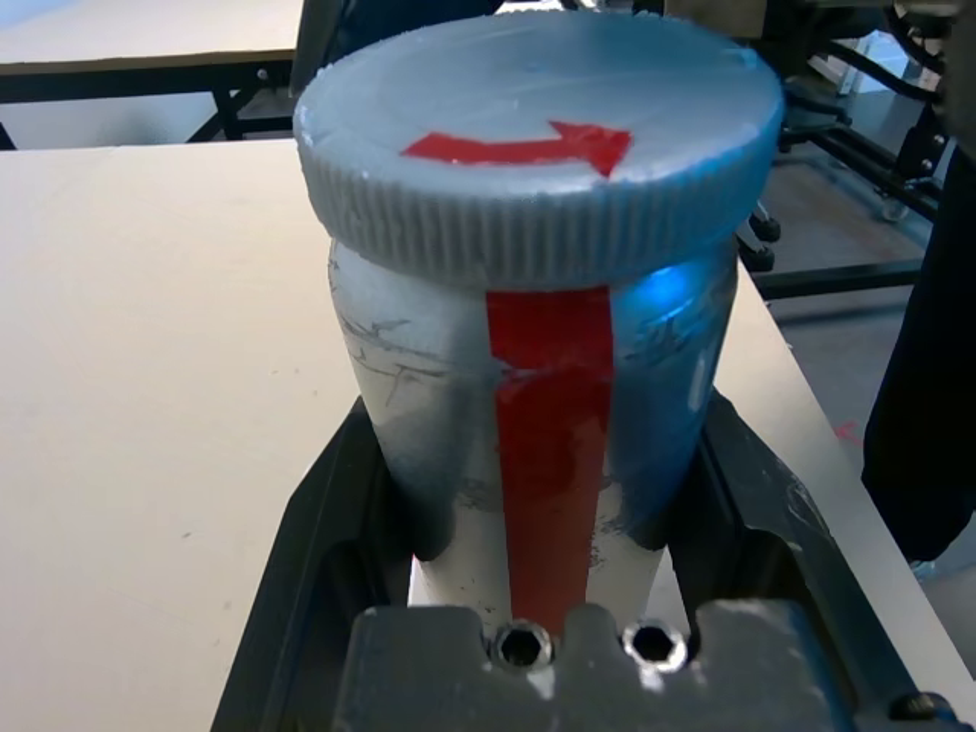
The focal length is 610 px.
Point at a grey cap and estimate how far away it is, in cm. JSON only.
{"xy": [520, 151], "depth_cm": 6.6}
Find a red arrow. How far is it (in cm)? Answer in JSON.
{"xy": [601, 145], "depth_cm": 6.5}
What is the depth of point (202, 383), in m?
0.337
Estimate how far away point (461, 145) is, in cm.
6.8
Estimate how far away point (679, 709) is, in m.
0.061
